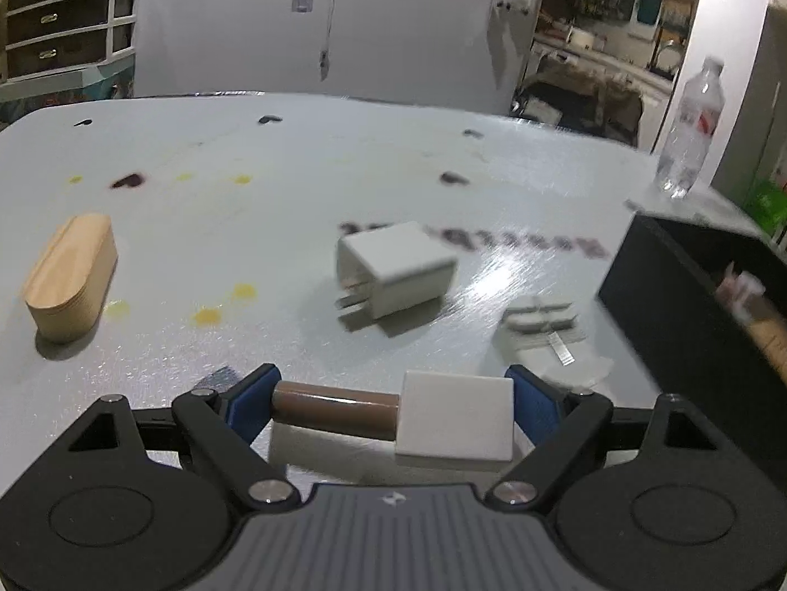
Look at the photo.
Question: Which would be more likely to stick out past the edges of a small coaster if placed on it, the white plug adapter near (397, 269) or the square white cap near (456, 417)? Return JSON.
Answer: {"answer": "the white plug adapter"}

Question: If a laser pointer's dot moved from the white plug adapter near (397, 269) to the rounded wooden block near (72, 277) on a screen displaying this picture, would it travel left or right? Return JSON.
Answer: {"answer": "left"}

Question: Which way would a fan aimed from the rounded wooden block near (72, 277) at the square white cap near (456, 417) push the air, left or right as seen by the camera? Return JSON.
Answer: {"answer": "right"}

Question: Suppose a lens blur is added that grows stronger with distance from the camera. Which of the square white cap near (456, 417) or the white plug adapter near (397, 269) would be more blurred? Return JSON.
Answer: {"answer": "the white plug adapter"}

